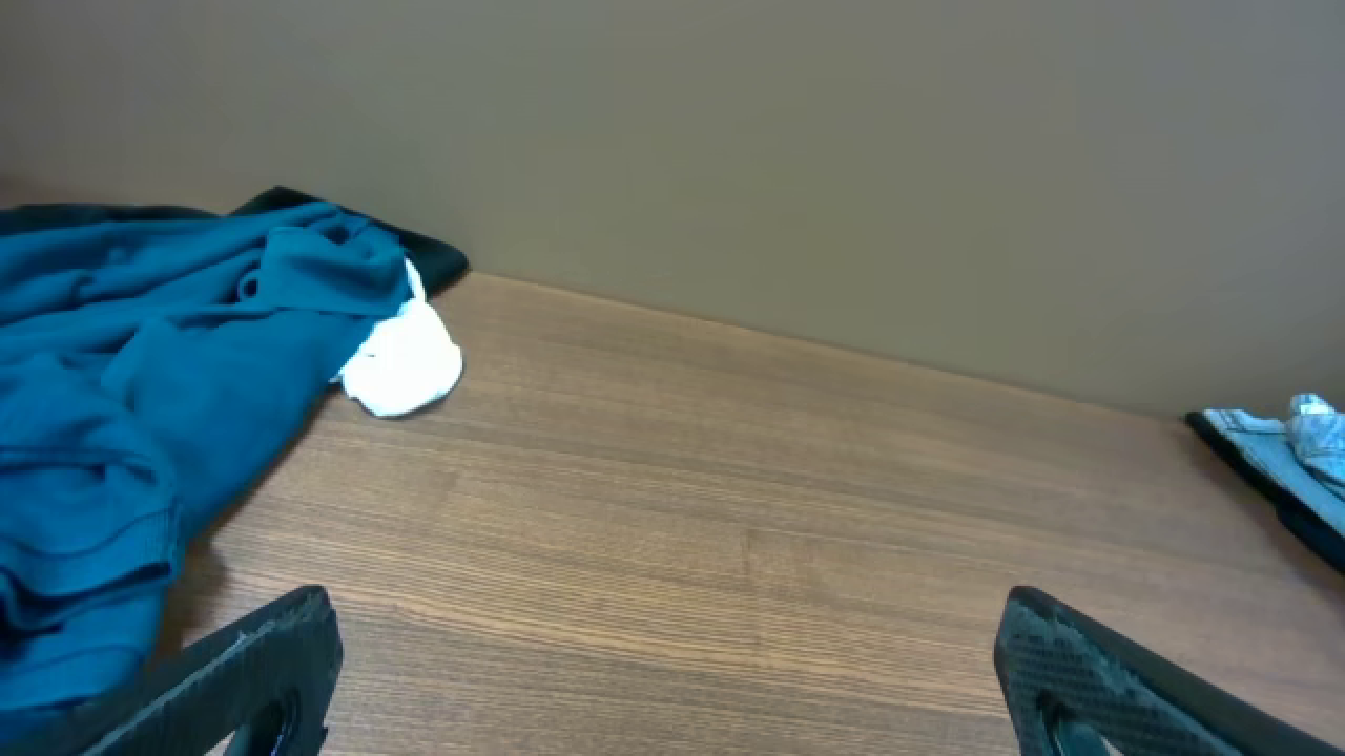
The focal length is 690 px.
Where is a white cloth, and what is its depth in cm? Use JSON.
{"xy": [404, 368], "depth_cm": 42.4}
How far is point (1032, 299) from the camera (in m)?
0.618
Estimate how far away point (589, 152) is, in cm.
55.2
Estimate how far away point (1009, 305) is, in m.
0.622
